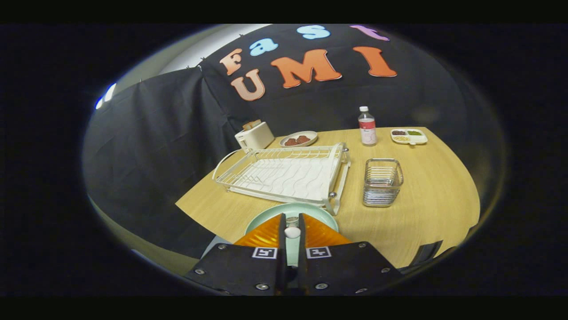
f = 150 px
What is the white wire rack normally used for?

Holding washed dishes while they dry

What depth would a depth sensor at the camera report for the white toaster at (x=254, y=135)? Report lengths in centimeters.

72.4 cm

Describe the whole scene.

A fisheye view shows a gripper reaching over a table set with kitchen items, including a white rack, a wire basket, a bottle and some dishes. Dark cloth hangs behind the table, with large colourful letters on it.

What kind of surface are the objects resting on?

They are on a light wood-coloured table.

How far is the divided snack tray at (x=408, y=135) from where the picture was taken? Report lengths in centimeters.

43.5 cm

